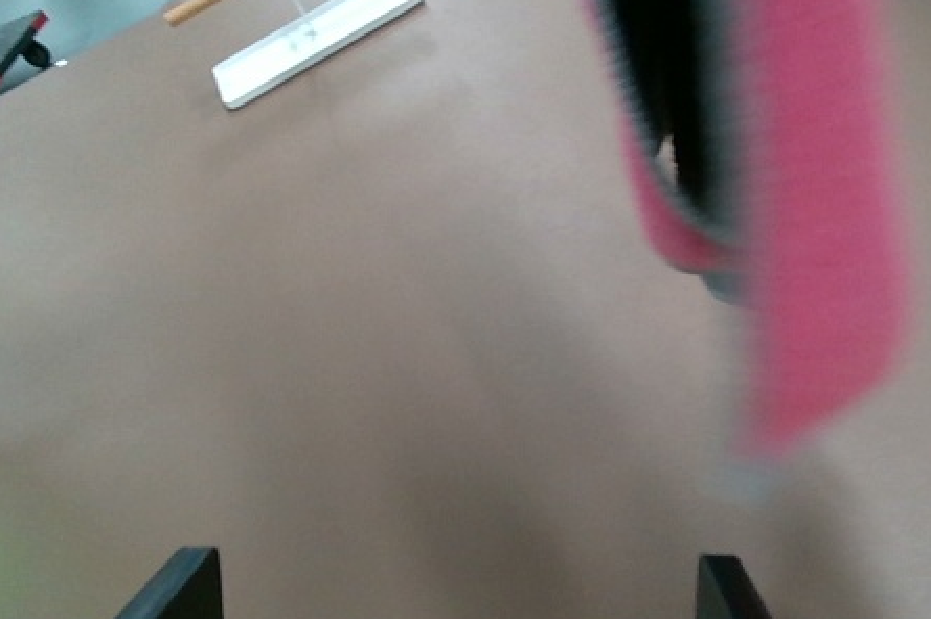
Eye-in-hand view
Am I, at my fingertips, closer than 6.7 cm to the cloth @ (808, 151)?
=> no
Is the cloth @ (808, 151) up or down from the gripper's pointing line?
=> up
